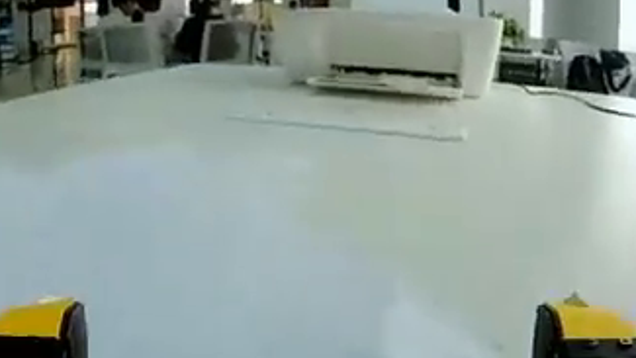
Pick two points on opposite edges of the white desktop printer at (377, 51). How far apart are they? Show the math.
Real size ≈ 40.6 cm
Endpoints: (274, 45), (495, 59)
Apparent size = sqrt((495 - 274)^2 + (59 - 45)^2) = 221 px
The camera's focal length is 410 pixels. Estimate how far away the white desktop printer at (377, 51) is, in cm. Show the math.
Distance = focal length * real size / apparent size = 410 * 40.6 / 221 = 75.3 cm
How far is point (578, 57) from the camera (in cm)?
214.6
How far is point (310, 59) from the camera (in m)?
0.78
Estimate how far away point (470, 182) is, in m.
0.30
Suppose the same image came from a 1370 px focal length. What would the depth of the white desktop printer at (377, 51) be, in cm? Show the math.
Distance = focal length * real size / apparent size = 1370 * 40.6 / 221 = 251.7 cm
